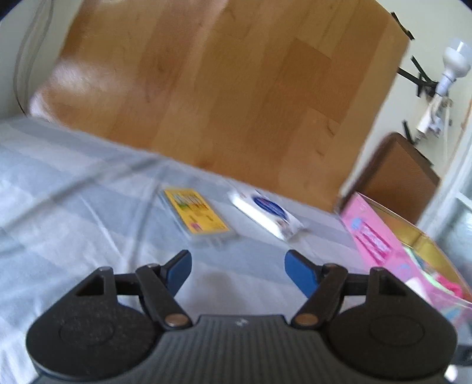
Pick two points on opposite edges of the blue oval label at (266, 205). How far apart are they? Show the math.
Real span ≈ 5.7 cm
Endpoints: (252, 197), (286, 216)
Apparent span = √((286 - 252)² + (216 - 197)²) = 39 px
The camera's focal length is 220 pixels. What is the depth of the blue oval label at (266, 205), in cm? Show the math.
Depth = focal length · real span / apparent span = 220 · 5.7 / 39 = 32.2 cm
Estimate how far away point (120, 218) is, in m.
0.186
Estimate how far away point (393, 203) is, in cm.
51.1
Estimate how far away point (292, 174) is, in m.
0.473
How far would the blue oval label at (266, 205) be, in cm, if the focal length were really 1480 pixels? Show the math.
Depth = focal length · real span / apparent span = 1480 · 5.7 / 39 = 216.3 cm
